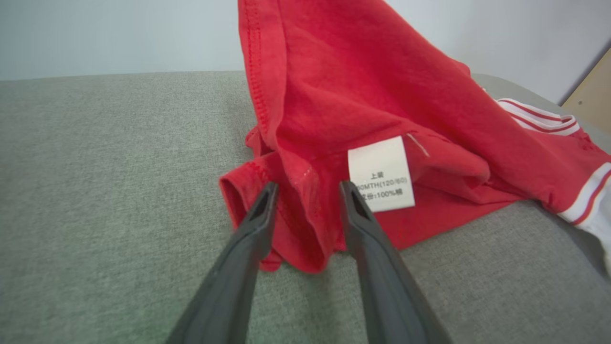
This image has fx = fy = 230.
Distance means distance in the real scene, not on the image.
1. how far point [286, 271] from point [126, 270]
7.1cm.
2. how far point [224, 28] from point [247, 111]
27.4cm.
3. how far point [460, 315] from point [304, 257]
8.3cm.
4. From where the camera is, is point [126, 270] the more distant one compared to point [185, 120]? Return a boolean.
False
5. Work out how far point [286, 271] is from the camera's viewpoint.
11.3cm.
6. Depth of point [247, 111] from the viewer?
20.8cm.
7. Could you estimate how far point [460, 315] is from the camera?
11.2cm.
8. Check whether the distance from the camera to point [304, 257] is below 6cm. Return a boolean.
False
